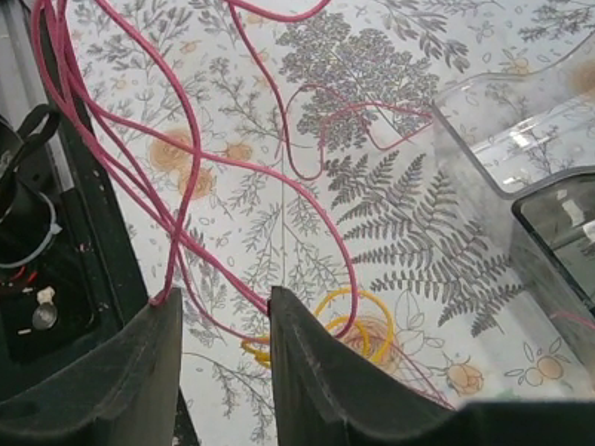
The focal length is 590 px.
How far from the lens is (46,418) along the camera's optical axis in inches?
2.49

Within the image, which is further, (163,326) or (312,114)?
(312,114)

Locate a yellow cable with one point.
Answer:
(356, 308)

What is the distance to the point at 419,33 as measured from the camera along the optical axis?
45.6cm

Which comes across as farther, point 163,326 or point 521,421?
point 163,326

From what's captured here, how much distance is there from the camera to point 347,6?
485mm

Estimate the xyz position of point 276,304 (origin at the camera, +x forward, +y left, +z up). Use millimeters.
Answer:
(133, 5, -19)

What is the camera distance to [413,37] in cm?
45.6

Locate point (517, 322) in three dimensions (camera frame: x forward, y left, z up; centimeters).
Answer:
(34.3, -12.3, -5.6)

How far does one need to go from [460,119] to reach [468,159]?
0.315ft

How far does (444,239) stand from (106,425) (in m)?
0.33

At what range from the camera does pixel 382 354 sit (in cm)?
34.8

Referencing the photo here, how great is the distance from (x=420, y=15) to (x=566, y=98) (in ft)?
0.42

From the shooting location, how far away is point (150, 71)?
0.50 meters

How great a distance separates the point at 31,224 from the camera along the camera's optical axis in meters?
0.40

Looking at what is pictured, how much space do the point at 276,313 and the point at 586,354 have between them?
0.790ft

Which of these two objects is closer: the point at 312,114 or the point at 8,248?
the point at 8,248

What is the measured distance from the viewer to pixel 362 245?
38.3 cm
